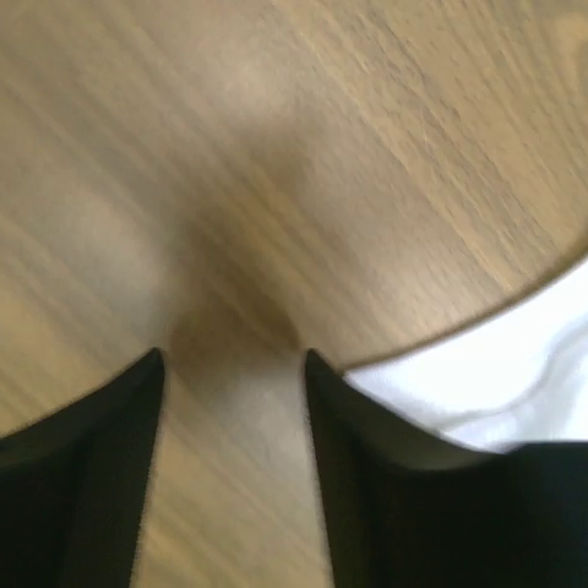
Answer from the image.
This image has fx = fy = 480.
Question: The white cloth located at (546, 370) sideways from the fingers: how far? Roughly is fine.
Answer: About 10 cm right, I think.

